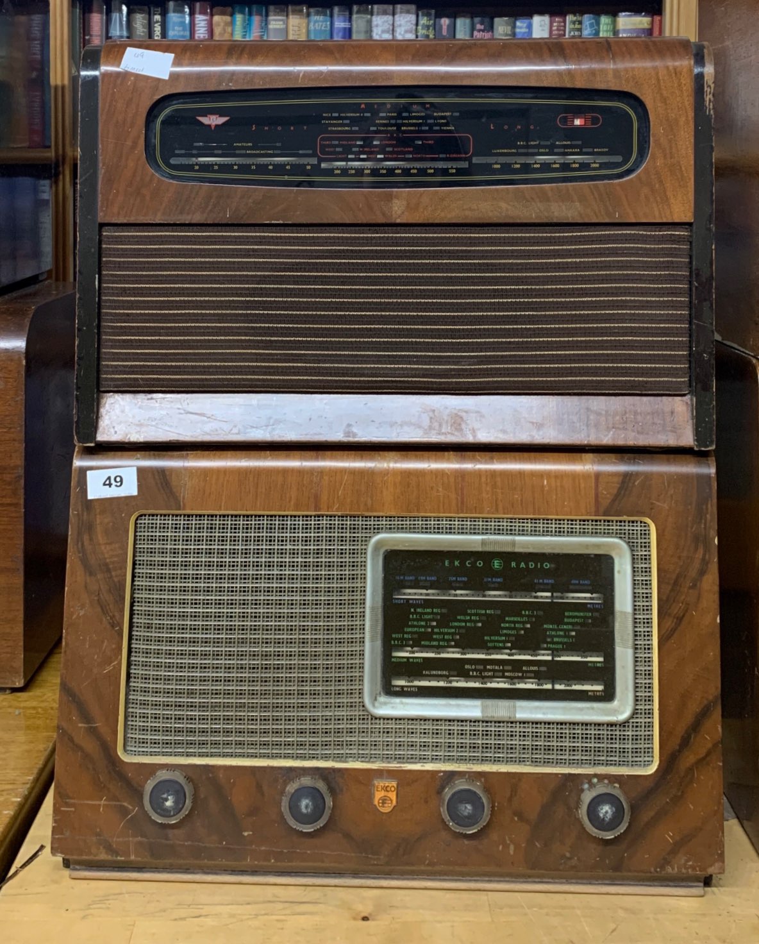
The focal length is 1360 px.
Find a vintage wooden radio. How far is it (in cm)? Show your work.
Pixel: (393, 666)
Opposite edges: (67, 662), (718, 671)
Size in the image = √((718 − 67)² + (671 − 662)²) = 651 px
Real size ≈ 54.0 cm
Distance = focal length × real size ÷ size in the image = 1360 × 54.0 ÷ 651 = 112.8 cm
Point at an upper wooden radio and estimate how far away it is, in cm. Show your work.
Pixel: (397, 243)
Opposite edges: (81, 247), (709, 238)
Size in the image = √((709 − 81)² + (247 − 238)²) = 628 px
Real size ≈ 52.4 cm
Distance = focal length × real size ÷ size in the image = 1360 × 52.4 ÷ 628 = 113.5 cm
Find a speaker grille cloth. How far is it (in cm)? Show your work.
Pixel: (393, 309)
Opposite edges: (100, 309), (685, 309)
Size in the image = 685 − 100 = 585 px
Real size ≈ 49.0 cm
Distance = focal length × real size ÷ size in the image = 1360 × 49.0 ÷ 585 = 113.9 cm
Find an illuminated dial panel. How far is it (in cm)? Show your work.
Pixel: (399, 135)
Opposite edges: (145, 139), (647, 135)
Size in the image = √((647 − 145)² + (139 − 135)²) = 502 px
Real size ≈ 41.7 cm
Distance = focal length × real size ÷ size in the image = 1360 × 41.7 ÷ 502 = 113.0 cm
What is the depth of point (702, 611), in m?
1.118
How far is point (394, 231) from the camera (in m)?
1.138
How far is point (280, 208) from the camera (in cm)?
113.8
